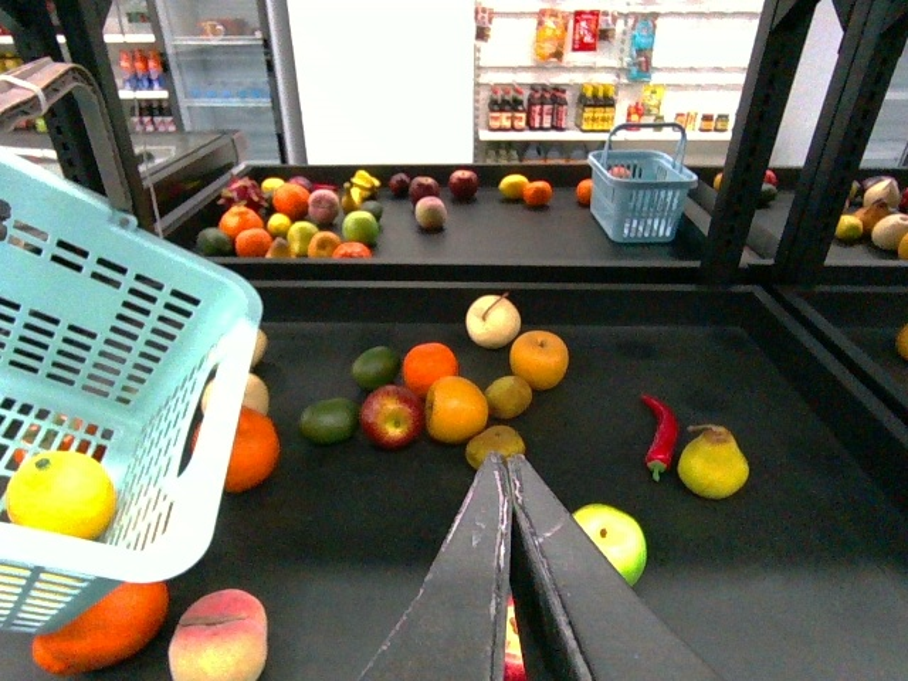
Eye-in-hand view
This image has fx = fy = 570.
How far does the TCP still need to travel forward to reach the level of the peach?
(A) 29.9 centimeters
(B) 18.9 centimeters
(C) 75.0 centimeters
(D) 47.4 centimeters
(B) 18.9 centimeters
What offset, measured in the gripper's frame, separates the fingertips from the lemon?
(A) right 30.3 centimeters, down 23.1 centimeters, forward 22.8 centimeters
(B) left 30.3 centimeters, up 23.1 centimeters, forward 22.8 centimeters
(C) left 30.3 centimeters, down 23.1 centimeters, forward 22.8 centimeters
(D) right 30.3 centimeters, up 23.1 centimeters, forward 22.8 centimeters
(C) left 30.3 centimeters, down 23.1 centimeters, forward 22.8 centimeters
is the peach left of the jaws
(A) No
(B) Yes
(B) Yes
